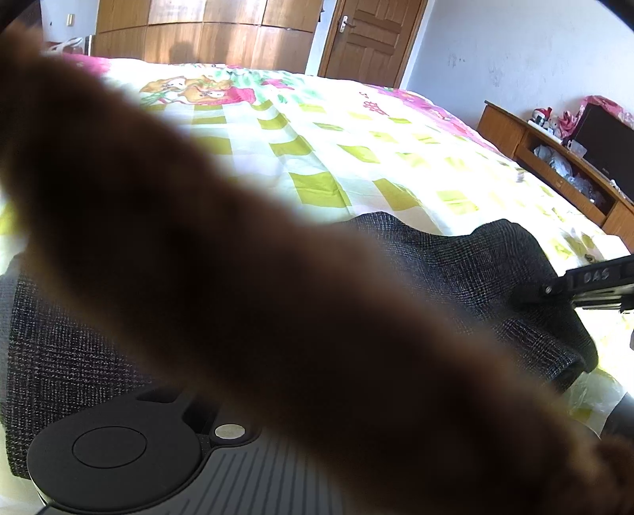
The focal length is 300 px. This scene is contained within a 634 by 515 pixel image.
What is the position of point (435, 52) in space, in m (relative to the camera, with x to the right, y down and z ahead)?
(1.171, -2.190, 2.163)

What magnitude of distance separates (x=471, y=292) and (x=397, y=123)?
555 millimetres

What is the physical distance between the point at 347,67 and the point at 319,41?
1.354 feet

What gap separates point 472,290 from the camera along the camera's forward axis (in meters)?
0.20

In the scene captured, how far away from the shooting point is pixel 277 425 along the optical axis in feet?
0.21

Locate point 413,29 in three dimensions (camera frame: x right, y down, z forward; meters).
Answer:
(0.997, -2.550, 2.190)

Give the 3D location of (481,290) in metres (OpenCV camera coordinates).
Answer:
(0.121, 0.013, 0.195)

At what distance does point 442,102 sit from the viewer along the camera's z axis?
2.25 m

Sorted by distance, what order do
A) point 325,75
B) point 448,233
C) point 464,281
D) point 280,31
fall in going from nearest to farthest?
point 464,281 < point 448,233 < point 280,31 < point 325,75

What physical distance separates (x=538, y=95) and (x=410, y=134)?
5.882ft

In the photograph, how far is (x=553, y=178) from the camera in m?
1.03

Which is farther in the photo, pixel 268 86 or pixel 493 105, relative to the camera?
pixel 493 105

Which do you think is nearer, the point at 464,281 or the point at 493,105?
the point at 464,281

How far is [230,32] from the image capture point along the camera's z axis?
5.011 feet

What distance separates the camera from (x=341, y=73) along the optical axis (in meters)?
2.45

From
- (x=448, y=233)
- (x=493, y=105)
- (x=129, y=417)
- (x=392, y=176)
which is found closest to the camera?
(x=129, y=417)

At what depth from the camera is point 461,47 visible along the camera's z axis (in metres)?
1.85

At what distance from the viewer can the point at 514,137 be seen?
4.057 ft

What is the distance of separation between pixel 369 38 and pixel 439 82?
32.16 inches

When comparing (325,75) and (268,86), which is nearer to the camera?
(268,86)

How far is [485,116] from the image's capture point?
1392mm

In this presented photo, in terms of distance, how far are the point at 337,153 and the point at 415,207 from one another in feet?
0.44

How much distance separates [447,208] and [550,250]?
217 mm
